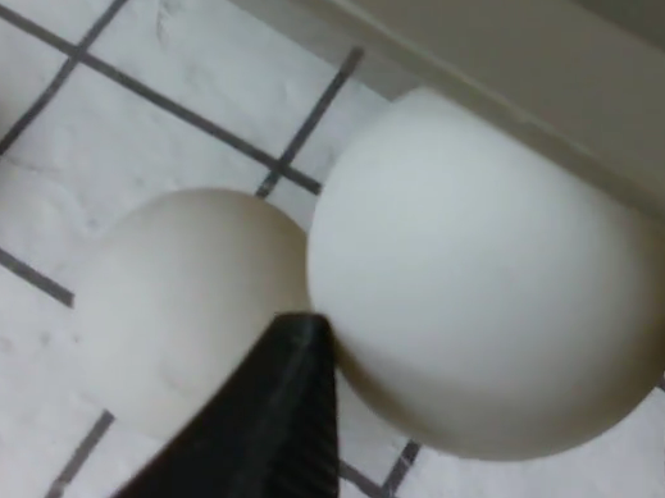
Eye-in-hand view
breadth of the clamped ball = 3.8 centimetres.
